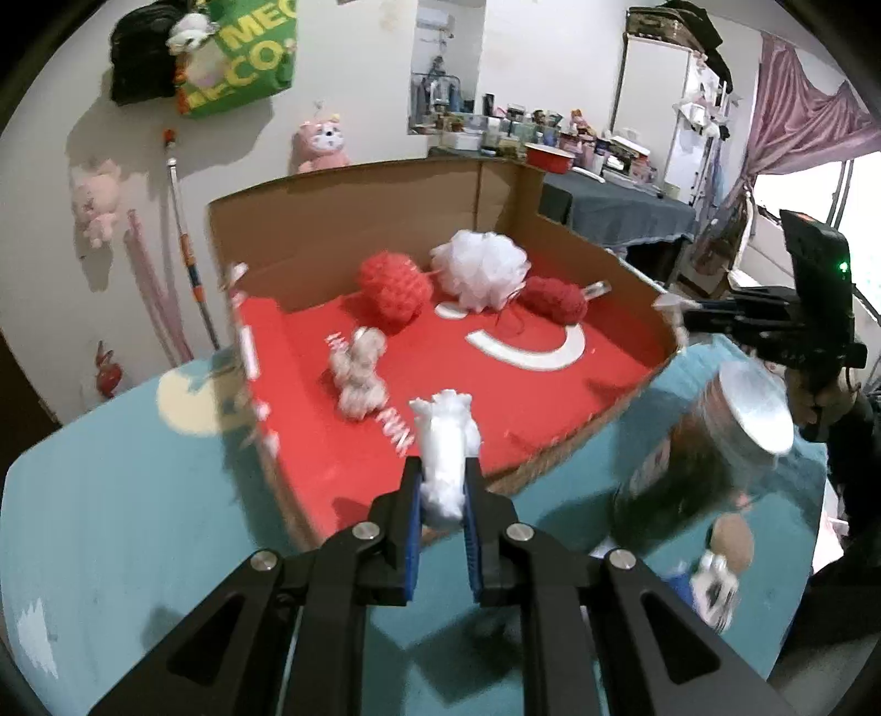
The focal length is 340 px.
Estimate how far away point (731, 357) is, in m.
0.341
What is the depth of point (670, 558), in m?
0.171
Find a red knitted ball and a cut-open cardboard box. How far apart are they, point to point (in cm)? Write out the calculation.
Red knitted ball: pixel (393, 292), depth ≈ 27.3 cm
Cut-open cardboard box: pixel (341, 221), depth ≈ 27.9 cm
Offset across the image ≈ 9.2 cm
Depth offset = 27.9 - 27.3 = 0.6 cm
Straight-line distance = √(offset across the image² + depth offset²) = √(9.2² + 0.6²) = 9.2 cm
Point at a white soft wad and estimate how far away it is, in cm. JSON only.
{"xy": [442, 441], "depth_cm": 11.3}
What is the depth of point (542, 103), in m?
1.103
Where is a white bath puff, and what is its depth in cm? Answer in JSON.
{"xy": [478, 265], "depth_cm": 30.6}
